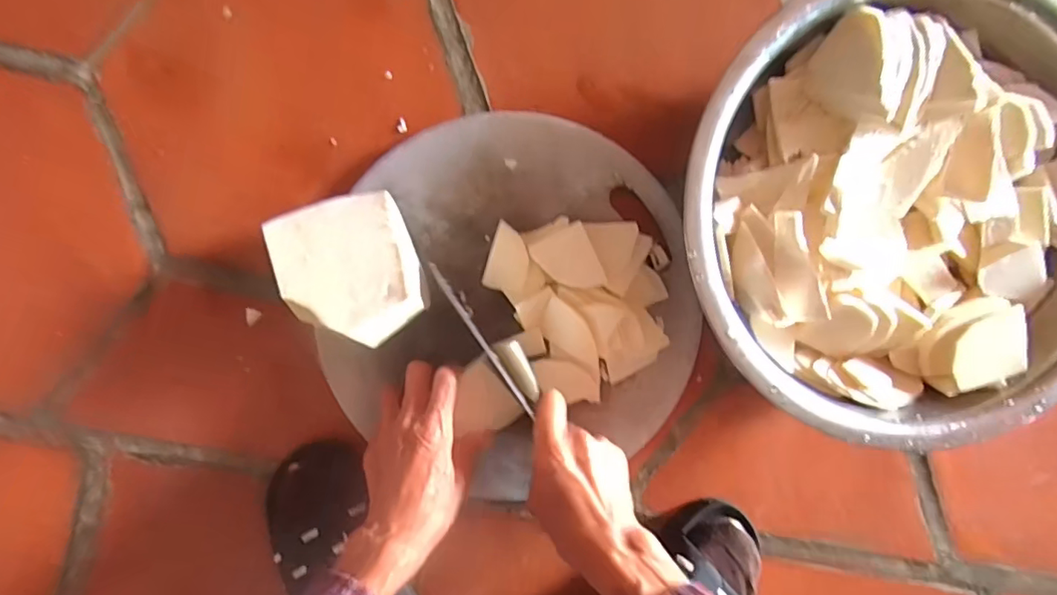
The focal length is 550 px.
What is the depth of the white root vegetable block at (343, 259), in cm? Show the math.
Edges: (323, 200), (373, 348)
Actual size ≈ 11.5 cm
Apparent size = √((373 - 323)² + (348 - 200)²) = 156 px
Distance from the camera = focal length × actual size / apparent size = 550 × 11.5 / 156 = 40.5 cm
